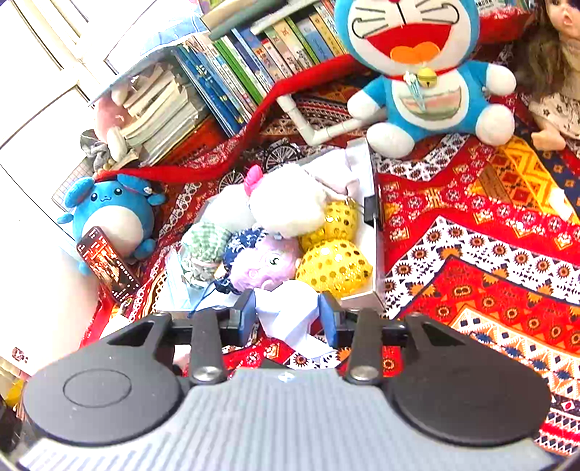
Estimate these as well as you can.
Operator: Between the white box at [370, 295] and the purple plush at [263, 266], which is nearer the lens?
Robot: The white box
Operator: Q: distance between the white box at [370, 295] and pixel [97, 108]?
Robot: 636mm
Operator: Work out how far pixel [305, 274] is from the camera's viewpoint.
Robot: 238mm
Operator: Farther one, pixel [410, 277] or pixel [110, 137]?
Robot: Pixel [110, 137]
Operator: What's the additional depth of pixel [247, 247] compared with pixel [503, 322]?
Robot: 174mm
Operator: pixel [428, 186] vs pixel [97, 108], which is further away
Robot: Pixel [97, 108]
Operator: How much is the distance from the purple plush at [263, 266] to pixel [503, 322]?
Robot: 214mm
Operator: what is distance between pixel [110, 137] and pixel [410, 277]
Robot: 617mm
